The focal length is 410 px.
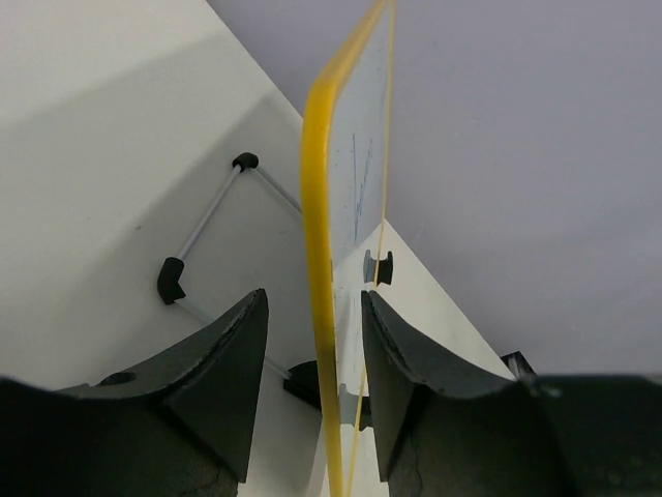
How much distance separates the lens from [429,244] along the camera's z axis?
57.4 centimetres

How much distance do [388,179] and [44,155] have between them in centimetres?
39.7

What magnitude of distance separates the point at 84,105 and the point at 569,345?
0.70m

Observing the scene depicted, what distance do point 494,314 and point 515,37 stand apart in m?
0.39

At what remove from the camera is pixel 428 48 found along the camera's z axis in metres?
0.43

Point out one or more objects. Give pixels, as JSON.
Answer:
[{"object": "wire stand", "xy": [171, 280]}]

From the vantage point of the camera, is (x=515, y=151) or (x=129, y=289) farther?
(x=515, y=151)

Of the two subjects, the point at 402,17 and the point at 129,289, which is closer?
the point at 129,289

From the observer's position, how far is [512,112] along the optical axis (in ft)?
1.48

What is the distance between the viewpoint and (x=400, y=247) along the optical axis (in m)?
0.50

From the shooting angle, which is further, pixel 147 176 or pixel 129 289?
pixel 147 176

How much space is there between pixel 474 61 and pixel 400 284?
25.1 centimetres

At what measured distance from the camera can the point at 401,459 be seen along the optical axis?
7.0cm

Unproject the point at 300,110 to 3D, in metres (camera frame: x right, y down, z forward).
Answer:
(-0.034, -0.172, 0.490)

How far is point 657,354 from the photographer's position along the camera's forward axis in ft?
2.01

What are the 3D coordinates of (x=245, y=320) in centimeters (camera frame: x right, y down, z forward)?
(-2.3, 1.8, 11.2)

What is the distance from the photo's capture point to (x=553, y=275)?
566 mm

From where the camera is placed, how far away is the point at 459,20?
1.345 feet
